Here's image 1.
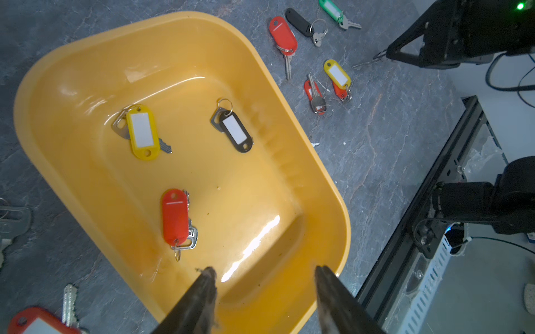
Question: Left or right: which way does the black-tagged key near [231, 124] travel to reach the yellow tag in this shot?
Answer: right

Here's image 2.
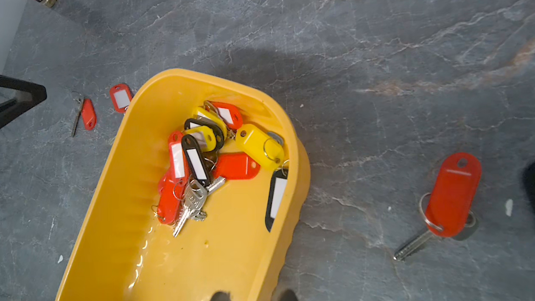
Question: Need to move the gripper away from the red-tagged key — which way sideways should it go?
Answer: right

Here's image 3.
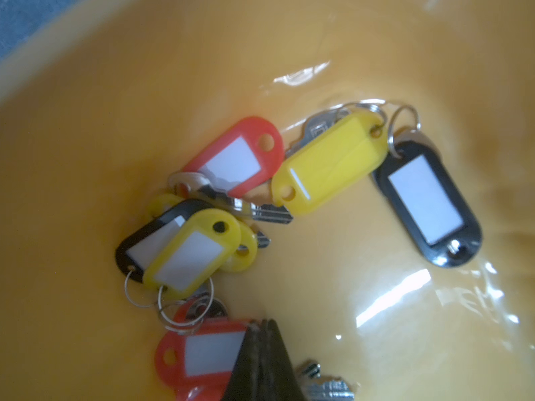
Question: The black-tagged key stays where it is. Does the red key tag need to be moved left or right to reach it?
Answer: right

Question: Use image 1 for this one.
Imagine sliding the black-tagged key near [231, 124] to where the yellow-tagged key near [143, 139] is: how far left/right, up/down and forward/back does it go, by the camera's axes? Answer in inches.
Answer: left by 2.9, down by 0.8, back by 1.4

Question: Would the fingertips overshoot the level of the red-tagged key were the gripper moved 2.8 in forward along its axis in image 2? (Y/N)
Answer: N

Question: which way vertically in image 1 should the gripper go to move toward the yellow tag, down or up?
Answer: up

